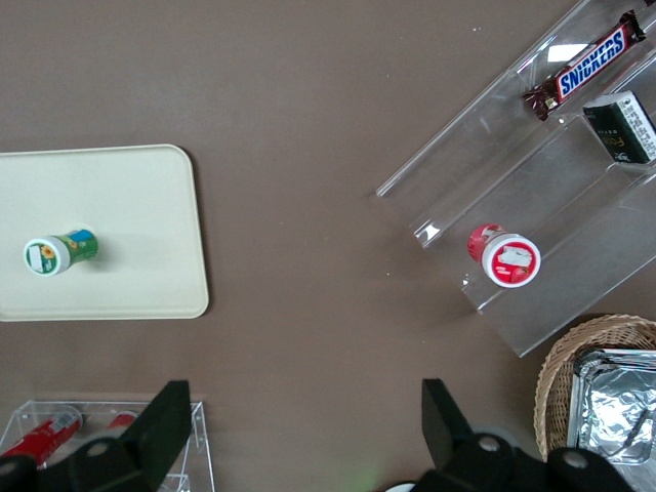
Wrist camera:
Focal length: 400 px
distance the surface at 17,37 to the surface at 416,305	27 inches
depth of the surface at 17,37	22 inches
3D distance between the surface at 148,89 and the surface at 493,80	19 inches
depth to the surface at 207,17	21 inches
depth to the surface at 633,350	21 inches
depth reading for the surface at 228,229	23 inches
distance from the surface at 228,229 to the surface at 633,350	23 inches
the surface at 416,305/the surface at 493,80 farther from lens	the surface at 416,305
